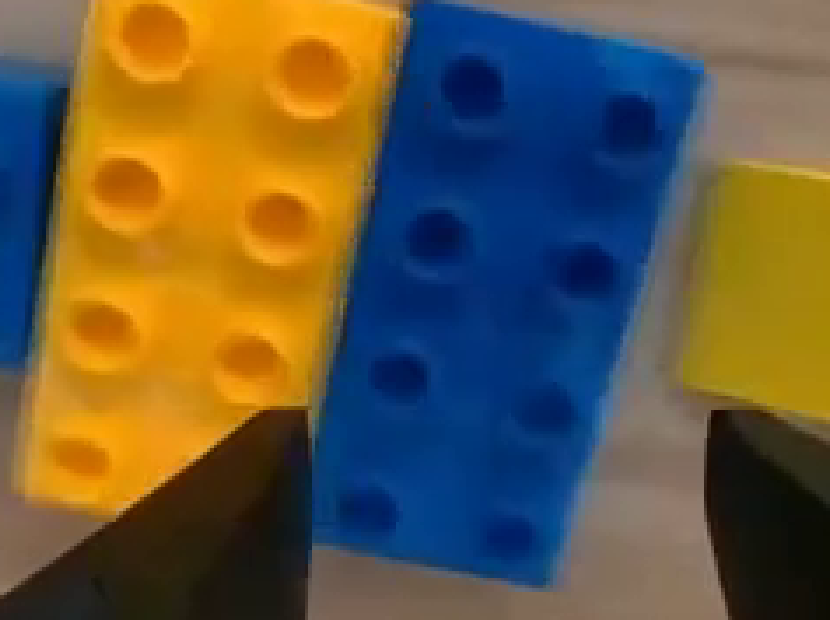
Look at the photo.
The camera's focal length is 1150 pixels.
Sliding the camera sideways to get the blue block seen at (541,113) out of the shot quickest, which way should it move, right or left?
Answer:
Left.
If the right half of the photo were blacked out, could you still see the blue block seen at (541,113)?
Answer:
No.
